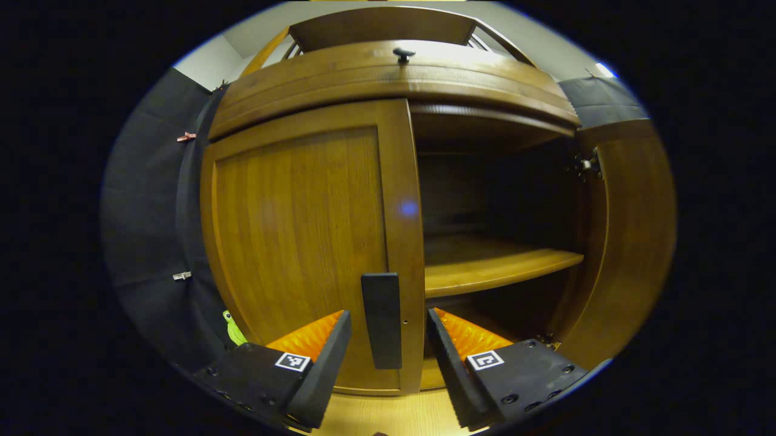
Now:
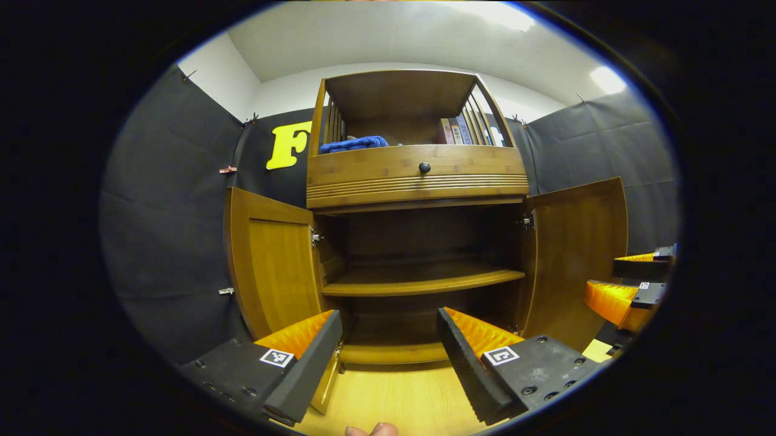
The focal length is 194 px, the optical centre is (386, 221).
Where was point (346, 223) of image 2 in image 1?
hidden
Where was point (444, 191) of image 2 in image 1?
[441, 86]
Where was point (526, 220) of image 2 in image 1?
[585, 164]
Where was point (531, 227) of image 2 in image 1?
[595, 175]
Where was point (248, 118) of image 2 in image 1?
[217, 86]
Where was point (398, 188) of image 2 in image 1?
[352, 81]
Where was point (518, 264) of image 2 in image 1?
[569, 240]
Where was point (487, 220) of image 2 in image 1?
[503, 177]
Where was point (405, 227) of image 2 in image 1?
hidden
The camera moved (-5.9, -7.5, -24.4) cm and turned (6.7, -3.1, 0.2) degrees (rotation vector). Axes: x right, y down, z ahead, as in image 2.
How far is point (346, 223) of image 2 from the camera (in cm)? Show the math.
Match in image 1: hidden, so can't triangulate
Depth ~ 77.8 cm
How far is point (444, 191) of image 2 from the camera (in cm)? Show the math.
Match in image 1: (441, 86)
Lens distortion: too large to triangulate
Depth ~ 41.9 cm
